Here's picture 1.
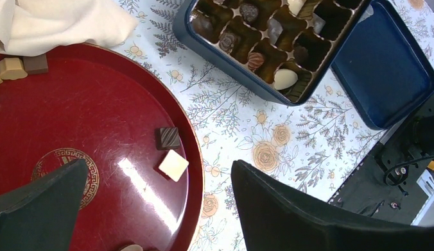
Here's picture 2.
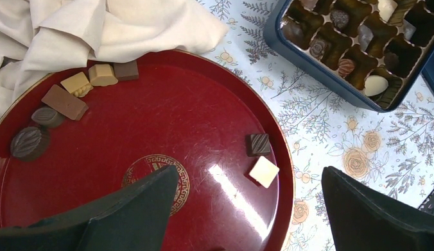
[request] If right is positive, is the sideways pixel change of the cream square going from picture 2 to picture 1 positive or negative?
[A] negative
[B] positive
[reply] [A] negative
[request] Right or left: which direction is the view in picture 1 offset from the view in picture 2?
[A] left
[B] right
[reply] [B] right
